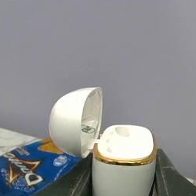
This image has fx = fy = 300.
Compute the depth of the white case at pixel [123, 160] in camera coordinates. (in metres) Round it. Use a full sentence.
From the viewpoint of this photo, the white case at pixel [123, 160] is 0.10 m away.
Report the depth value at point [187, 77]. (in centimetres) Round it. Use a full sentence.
The distance between the lens and point [187, 77] is 68 cm.
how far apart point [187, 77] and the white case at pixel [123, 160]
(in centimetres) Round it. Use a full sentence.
Between point [187, 77] and the white case at pixel [123, 160], the distance is 62 cm.
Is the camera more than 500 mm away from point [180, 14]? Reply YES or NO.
YES
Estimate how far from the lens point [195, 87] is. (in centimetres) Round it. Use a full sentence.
The camera sees point [195, 87] at a depth of 68 cm.
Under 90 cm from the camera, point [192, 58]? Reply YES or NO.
YES
